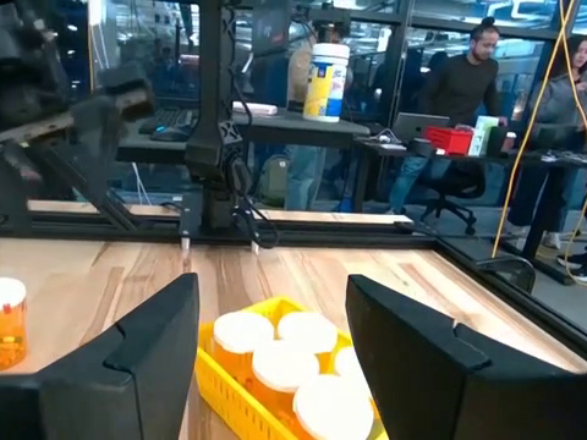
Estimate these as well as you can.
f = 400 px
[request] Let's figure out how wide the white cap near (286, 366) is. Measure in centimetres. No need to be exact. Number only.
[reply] 4
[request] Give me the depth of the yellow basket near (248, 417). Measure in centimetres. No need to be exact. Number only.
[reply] 26
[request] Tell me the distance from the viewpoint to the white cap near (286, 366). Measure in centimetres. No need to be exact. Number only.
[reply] 27
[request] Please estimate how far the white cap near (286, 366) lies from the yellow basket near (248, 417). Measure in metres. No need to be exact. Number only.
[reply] 0.04
